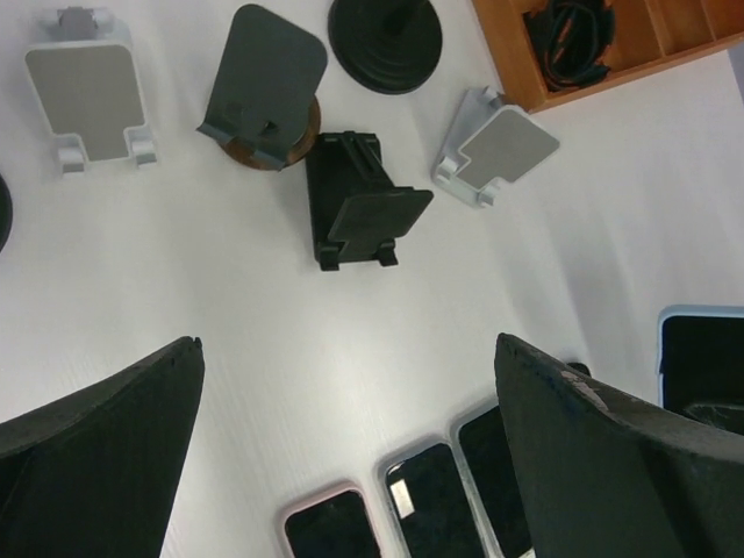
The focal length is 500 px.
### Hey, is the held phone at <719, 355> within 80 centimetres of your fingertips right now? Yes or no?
Yes.

